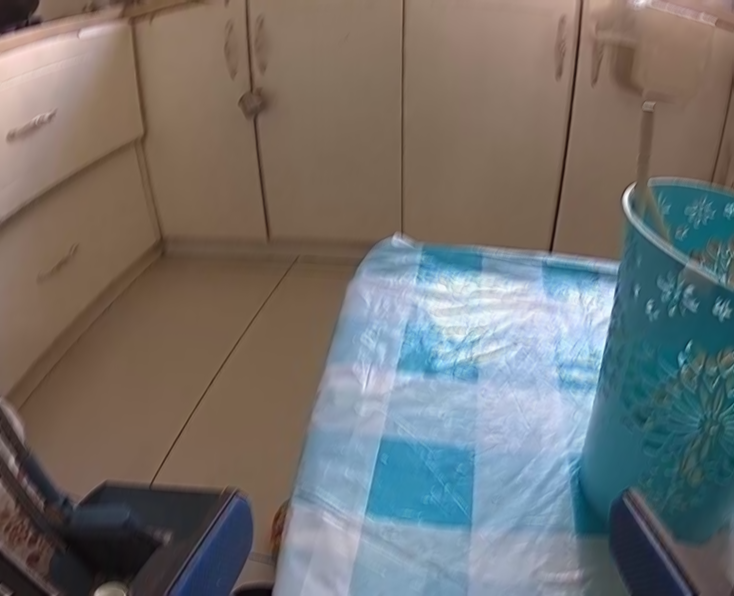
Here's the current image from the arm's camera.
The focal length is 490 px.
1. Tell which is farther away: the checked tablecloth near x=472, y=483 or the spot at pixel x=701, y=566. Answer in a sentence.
As for the checked tablecloth near x=472, y=483 and the spot at pixel x=701, y=566, the farther away is the checked tablecloth near x=472, y=483.
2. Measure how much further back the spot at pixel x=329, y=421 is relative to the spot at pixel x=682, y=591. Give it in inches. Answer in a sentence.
In this image, the spot at pixel x=329, y=421 is behind the spot at pixel x=682, y=591 by roughly 9.0 inches.
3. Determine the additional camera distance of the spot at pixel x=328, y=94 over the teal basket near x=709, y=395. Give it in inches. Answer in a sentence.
Relative to the teal basket near x=709, y=395, the spot at pixel x=328, y=94 is further back by 36.5 inches.
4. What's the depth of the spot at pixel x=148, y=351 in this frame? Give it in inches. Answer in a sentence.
Measured from the camera, the spot at pixel x=148, y=351 is 42.2 inches away.
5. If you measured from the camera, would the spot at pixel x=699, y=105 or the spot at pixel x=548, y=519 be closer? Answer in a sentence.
Of the spot at pixel x=699, y=105 and the spot at pixel x=548, y=519, the shallower in depth is the spot at pixel x=548, y=519.
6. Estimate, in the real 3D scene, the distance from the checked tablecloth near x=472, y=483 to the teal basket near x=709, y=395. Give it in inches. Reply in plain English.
Straight-line distance, the checked tablecloth near x=472, y=483 to the teal basket near x=709, y=395: 5.6 inches.
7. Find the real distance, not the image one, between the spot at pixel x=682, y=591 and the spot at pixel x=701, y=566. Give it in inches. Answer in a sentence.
The segment joining the spot at pixel x=682, y=591 and the spot at pixel x=701, y=566 has a length of 0.3 inches.
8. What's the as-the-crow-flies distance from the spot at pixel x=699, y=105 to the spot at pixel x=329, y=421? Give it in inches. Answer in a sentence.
The distance of the spot at pixel x=699, y=105 from the spot at pixel x=329, y=421 is about 41.3 inches.
